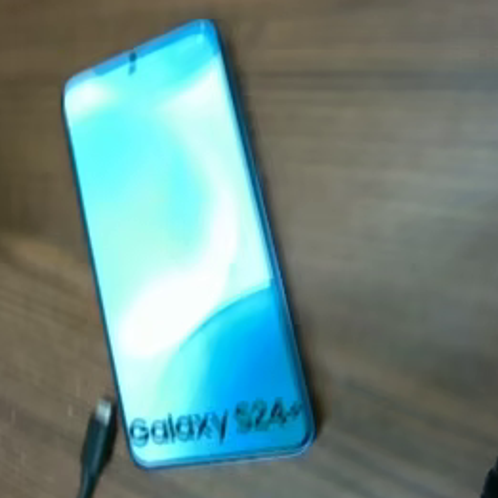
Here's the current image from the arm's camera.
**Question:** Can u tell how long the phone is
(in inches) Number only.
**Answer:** 6.2

